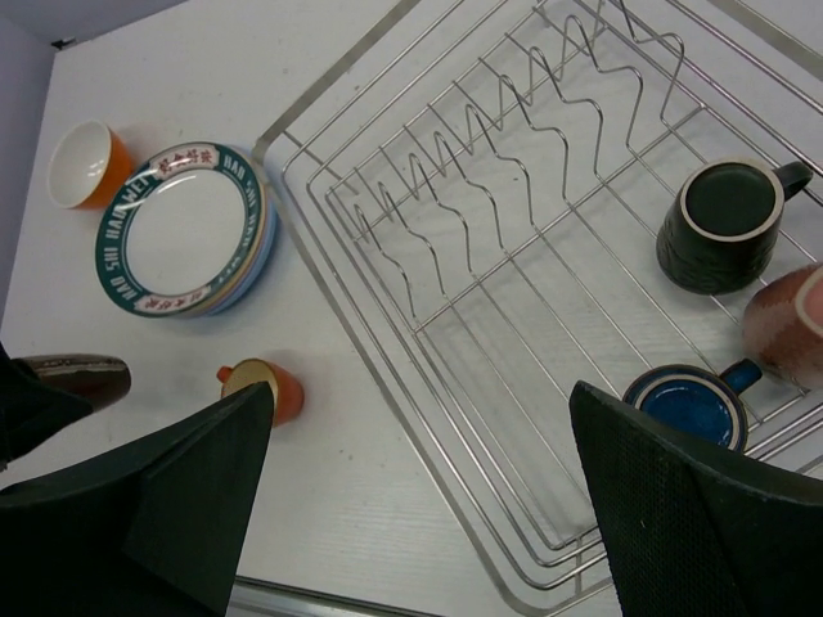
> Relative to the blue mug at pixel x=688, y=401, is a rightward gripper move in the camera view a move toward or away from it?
toward
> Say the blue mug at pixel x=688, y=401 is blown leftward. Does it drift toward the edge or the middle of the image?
the middle
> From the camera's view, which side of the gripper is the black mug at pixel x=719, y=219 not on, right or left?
left
